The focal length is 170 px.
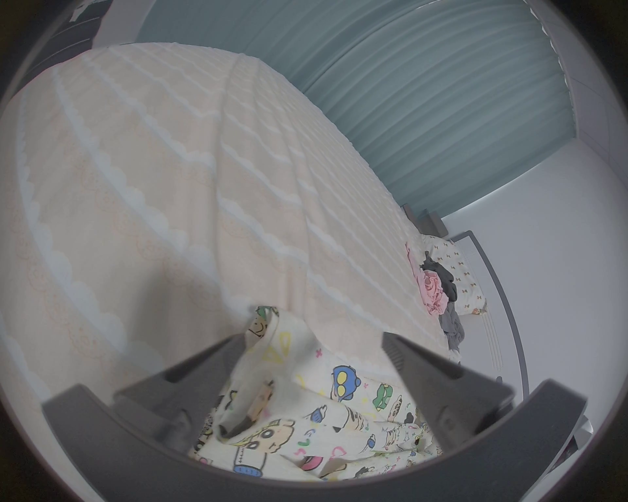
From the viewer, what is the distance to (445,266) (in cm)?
100.4

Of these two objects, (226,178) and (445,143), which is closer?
(226,178)

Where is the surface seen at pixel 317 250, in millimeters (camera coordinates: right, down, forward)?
(5, -1, 231)

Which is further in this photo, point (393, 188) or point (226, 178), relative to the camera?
point (393, 188)

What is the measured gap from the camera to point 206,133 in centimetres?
16.2

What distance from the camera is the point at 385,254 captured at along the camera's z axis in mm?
439

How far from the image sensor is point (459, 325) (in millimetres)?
699

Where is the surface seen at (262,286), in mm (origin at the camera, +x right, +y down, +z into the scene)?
(-47, 32, 149)

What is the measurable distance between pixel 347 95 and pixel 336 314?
1307 mm

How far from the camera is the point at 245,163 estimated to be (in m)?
0.199

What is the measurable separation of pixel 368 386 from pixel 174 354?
0.219m

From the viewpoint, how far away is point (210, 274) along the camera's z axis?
11.6 centimetres

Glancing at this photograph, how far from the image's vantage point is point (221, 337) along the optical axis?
10.4cm

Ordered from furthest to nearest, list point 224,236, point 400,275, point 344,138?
point 344,138, point 400,275, point 224,236

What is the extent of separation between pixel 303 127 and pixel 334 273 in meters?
0.458

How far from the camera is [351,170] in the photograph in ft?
1.942

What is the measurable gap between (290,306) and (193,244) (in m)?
0.103

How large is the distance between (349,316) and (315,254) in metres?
0.097

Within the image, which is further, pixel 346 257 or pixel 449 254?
pixel 449 254

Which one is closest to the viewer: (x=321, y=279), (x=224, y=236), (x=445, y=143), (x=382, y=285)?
(x=224, y=236)

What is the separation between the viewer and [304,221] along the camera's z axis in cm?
23.0

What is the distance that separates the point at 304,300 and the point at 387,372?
0.672 ft

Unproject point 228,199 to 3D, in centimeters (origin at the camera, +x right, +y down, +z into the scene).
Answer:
(-8.7, -5.3, 16.0)
